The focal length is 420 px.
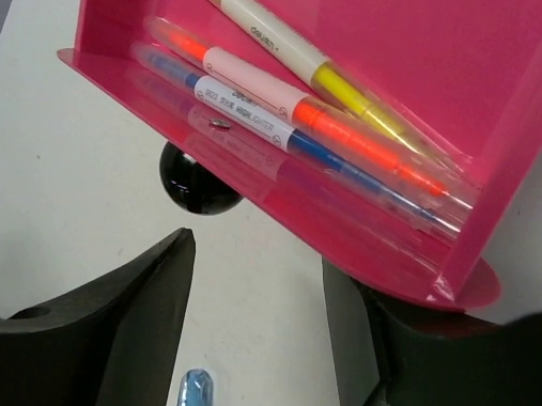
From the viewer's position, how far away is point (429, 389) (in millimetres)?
55

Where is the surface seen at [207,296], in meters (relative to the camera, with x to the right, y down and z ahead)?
(-0.043, 0.063, 0.286)

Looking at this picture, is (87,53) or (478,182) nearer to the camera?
(478,182)

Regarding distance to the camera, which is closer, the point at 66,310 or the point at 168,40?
the point at 66,310

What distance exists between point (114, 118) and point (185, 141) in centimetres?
29.6

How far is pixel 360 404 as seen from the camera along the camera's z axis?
3.33 inches

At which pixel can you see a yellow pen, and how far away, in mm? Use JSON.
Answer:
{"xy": [285, 48], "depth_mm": 125}

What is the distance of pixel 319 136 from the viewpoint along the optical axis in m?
0.117

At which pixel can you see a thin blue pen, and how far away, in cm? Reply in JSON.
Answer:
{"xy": [285, 139], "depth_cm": 12.2}

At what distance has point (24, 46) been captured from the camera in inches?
21.33

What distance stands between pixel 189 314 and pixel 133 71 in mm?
184

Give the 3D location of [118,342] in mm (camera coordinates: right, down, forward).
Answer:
(-29, 26, 79)

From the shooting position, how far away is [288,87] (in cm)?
12.4

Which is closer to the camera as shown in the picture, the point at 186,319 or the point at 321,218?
the point at 321,218

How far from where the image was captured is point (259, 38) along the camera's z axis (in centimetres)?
13.1

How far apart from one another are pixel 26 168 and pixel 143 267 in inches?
18.08

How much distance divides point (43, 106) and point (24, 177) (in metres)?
0.086

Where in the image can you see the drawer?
(531,91)

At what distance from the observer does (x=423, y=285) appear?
0.091m

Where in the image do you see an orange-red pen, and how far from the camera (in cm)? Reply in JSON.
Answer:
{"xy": [307, 107], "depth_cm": 11.8}

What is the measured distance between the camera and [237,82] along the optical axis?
133 millimetres
